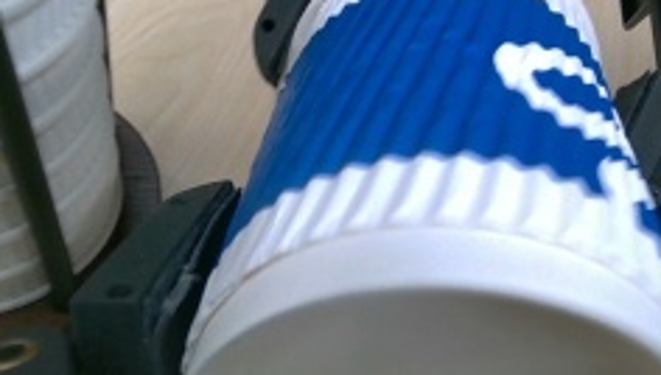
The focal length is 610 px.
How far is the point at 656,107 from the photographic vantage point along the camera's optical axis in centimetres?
12.0

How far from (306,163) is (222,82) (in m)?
0.197

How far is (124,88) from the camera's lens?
24.3 cm

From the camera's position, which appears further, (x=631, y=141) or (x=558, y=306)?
(x=631, y=141)

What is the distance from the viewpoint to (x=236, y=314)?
6.2cm

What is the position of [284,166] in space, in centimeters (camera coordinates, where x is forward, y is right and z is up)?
(7.3, -0.5, 0.2)

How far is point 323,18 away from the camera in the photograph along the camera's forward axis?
99 mm

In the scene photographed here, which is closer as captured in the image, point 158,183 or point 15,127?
point 15,127

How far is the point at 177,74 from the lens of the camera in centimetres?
25.4

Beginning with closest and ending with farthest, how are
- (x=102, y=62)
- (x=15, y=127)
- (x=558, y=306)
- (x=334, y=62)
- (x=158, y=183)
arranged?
1. (x=558, y=306)
2. (x=334, y=62)
3. (x=15, y=127)
4. (x=102, y=62)
5. (x=158, y=183)

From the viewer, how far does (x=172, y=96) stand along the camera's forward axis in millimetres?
246

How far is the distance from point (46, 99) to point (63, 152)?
1.7 cm

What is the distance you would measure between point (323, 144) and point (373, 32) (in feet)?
0.072

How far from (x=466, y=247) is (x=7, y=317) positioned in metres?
0.151

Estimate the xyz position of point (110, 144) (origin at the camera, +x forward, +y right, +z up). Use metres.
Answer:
(0.170, -0.060, 0.012)

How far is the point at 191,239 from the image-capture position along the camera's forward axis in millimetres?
82

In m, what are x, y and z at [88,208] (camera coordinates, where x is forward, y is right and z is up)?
(0.166, -0.064, -0.006)

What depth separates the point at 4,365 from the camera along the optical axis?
0.064 meters

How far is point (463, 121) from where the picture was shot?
2.63 inches

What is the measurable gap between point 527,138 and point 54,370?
55 millimetres

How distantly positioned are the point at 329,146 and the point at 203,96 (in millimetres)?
191

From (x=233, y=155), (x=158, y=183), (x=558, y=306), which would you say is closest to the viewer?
(x=558, y=306)
